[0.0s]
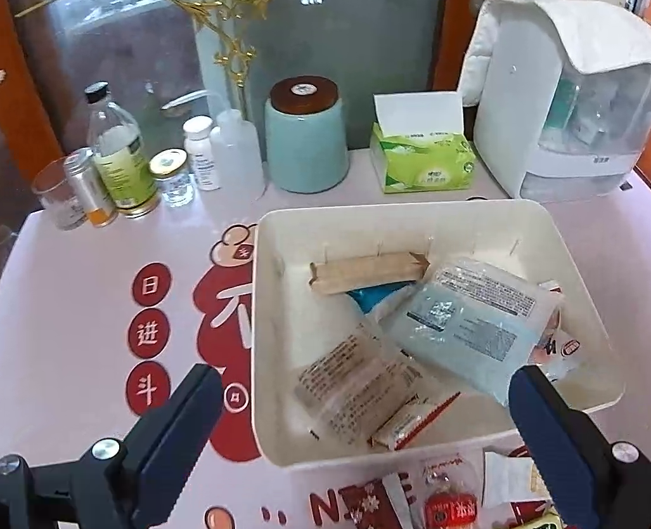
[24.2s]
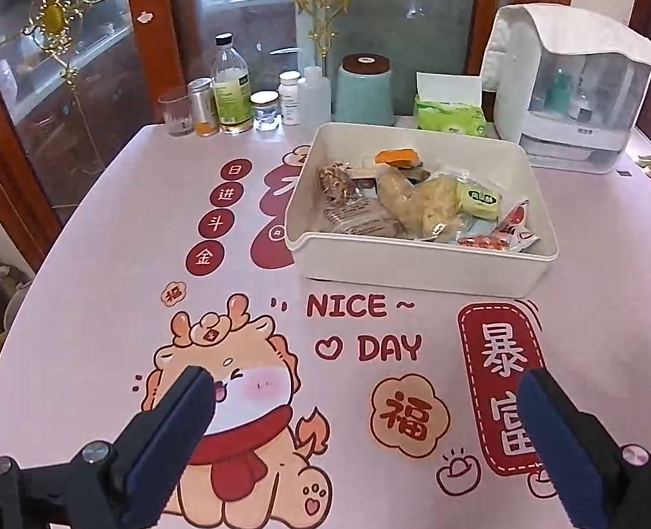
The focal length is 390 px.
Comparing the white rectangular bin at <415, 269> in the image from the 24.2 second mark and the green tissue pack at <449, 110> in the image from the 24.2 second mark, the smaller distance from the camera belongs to the white rectangular bin.
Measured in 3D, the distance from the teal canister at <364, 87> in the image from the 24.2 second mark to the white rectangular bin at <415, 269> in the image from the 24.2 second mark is 376 mm.
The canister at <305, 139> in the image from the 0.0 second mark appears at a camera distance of 462 mm.
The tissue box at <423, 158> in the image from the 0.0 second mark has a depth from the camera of 486 mm.
